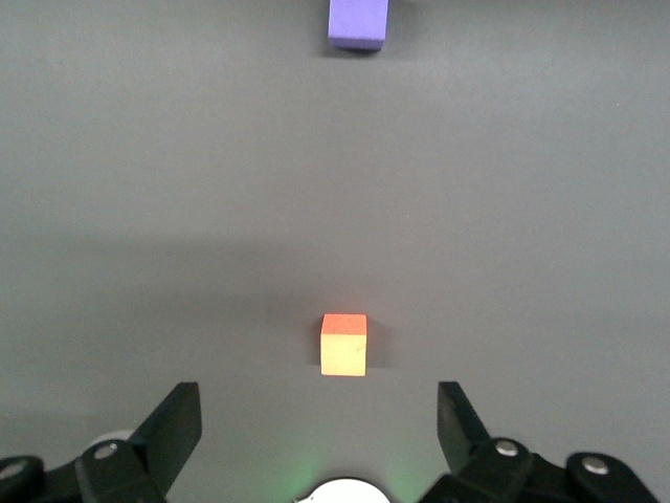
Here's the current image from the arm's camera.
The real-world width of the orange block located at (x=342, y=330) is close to 6 centimeters.
